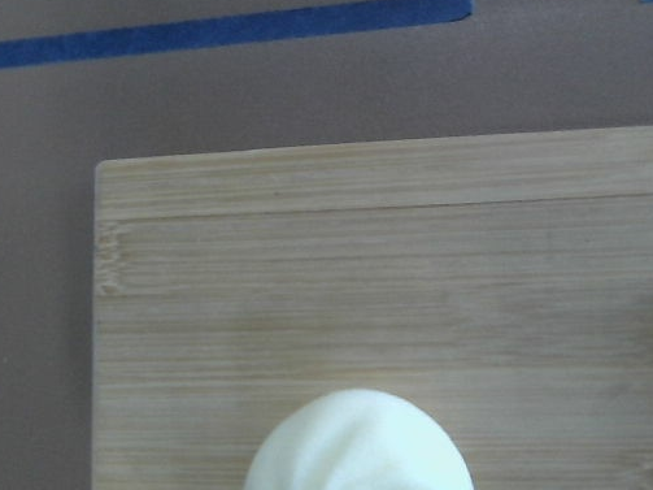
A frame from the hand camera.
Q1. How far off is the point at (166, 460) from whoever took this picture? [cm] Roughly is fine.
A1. I'd estimate 18cm.

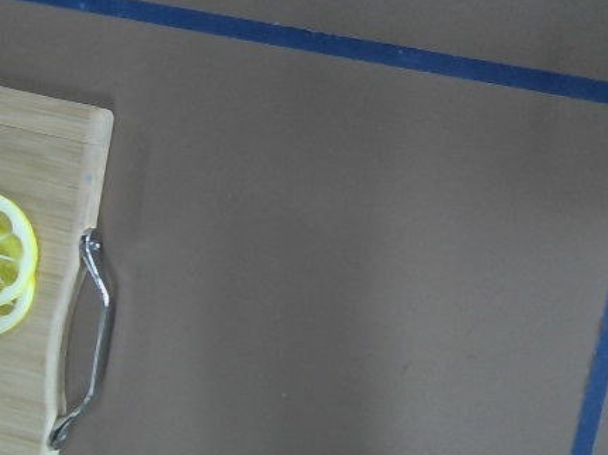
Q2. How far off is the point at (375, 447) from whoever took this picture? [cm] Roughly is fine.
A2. I'd estimate 33cm.

